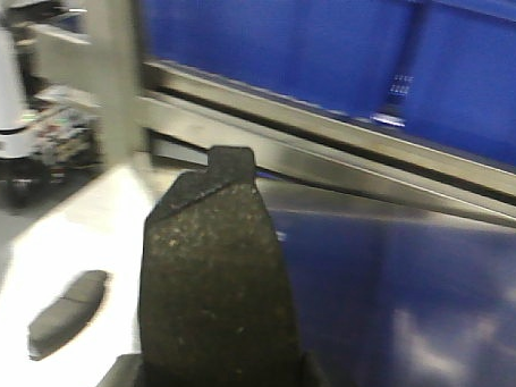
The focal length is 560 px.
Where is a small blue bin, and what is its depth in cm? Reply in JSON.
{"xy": [328, 53], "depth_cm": 70.0}
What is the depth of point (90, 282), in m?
0.514
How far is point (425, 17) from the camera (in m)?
0.601
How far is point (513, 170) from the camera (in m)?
0.610
